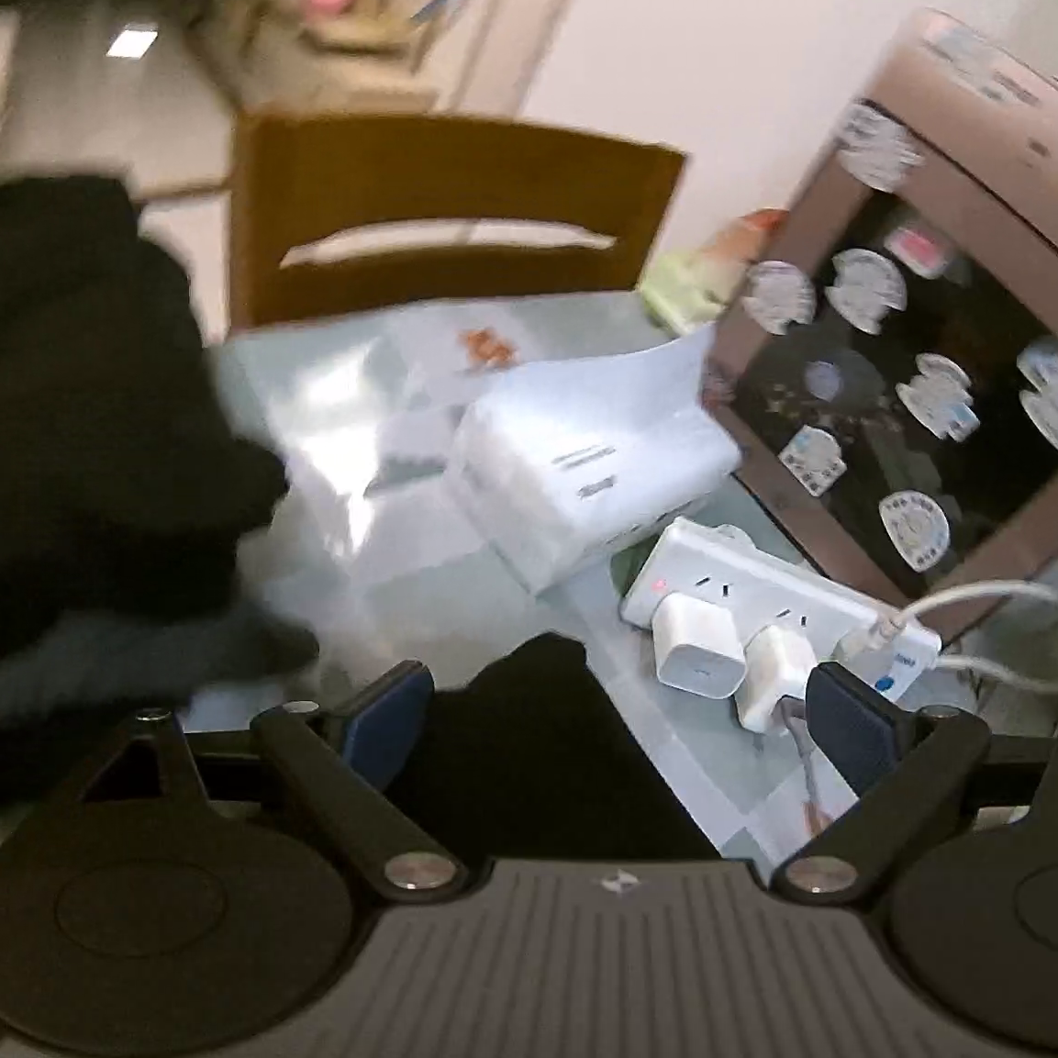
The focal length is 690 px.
Determine whether the black garment near (79, 470) or the tissue box is closer to the camera.
the black garment
How far from the tissue box near (578, 458) is the black garment near (79, 470)?
22.6 cm
Can u tell how long the tissue box is
14.6 cm
Judging by the image, how wide do you think the tissue box is?
9.9 cm
